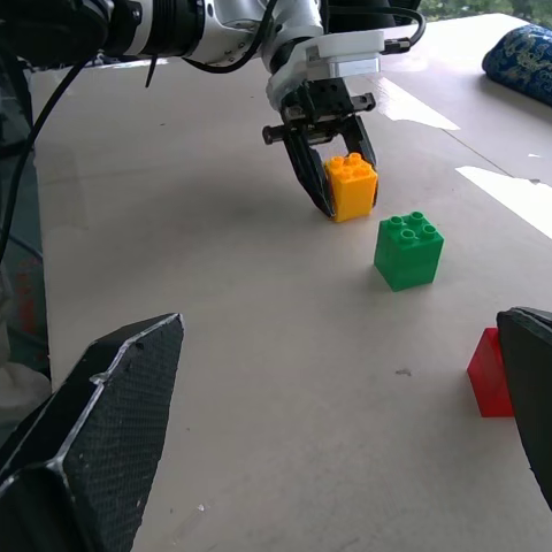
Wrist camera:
I'm about to grab the green cube at 407,244. How wide is it, in centimetres? No need to be exact. Roughly 4 centimetres.
i need the depth for the red cube at 487,374
I need it in centimetres. No need to be exact. Looks like 23 centimetres.
So how far is the green cube at 407,244 from the red cube at 487,374, in centimetres? No need to be exact. It comes to 9 centimetres.
what is distance of the green cube at 407,244 to the camera
I need it in centimetres. No need to be exact. Roughly 28 centimetres from the viewpoint.
